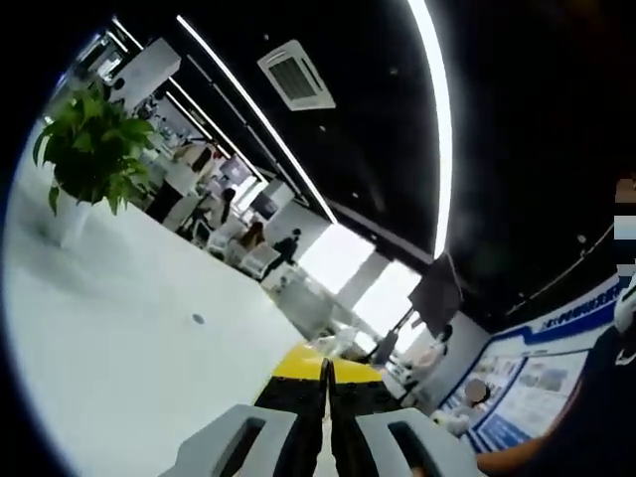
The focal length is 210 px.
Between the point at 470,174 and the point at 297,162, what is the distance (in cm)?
332.9

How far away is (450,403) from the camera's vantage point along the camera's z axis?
256.3cm

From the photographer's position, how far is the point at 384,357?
3.816ft

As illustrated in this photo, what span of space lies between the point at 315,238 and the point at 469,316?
4.495 metres

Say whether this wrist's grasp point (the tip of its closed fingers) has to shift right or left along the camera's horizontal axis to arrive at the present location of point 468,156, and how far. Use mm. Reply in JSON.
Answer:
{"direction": "right", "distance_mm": 1399}

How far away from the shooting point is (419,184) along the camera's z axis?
2496 millimetres

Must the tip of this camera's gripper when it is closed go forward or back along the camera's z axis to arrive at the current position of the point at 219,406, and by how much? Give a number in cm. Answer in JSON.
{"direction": "forward", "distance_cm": 16.4}

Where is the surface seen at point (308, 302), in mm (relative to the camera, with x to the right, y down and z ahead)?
(-170, 355, 1732)

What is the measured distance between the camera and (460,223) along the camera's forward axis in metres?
2.501

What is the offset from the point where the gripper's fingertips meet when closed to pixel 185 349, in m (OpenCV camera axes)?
(-0.313, 0.145, 0.228)

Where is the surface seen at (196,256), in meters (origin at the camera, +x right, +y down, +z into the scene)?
(-0.617, -0.015, 0.840)

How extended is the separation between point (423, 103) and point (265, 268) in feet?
10.178

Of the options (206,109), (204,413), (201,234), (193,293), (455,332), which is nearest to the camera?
(204,413)

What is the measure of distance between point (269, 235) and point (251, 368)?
619.1 cm

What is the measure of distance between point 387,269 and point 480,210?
126.08 inches

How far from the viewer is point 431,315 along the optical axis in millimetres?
1115

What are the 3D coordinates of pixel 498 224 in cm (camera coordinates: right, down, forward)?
(207.4, -44.2, 193.2)

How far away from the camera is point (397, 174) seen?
265.9 cm

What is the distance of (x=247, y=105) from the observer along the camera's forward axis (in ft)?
10.714

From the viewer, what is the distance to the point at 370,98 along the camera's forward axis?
169.0 cm

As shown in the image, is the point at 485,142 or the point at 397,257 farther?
the point at 397,257

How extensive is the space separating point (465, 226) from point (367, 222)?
2.425m

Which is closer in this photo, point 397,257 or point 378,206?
point 378,206

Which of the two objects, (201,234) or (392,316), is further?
(392,316)

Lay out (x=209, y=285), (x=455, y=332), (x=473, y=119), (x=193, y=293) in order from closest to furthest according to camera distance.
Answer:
(x=193, y=293), (x=209, y=285), (x=473, y=119), (x=455, y=332)

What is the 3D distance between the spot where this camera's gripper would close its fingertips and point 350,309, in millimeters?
4958

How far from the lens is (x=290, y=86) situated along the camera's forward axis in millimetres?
1761
